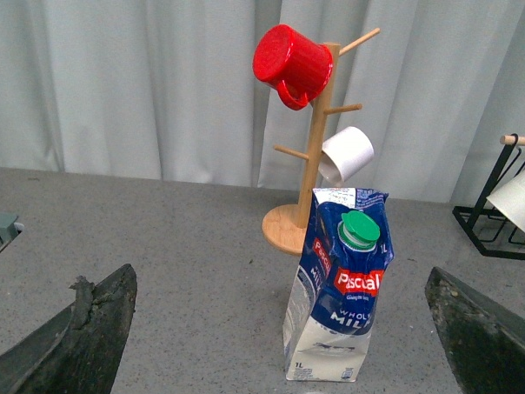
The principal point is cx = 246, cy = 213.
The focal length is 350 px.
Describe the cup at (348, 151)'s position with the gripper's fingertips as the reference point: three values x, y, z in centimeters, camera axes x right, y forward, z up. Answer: (13.7, 40.4, 11.0)
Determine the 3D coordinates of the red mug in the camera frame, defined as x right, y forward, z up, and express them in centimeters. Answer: (4.9, 38.3, 16.8)
